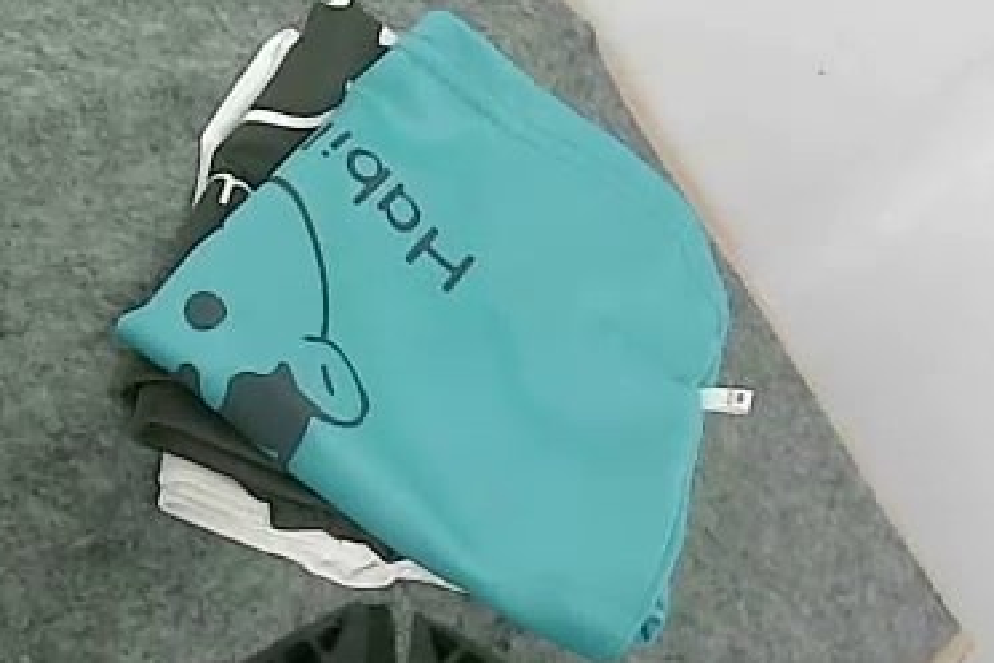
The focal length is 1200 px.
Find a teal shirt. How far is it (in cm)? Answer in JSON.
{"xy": [463, 324], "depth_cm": 32.2}
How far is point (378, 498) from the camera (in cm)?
29.4
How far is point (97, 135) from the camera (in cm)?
34.7
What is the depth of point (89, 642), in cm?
28.6
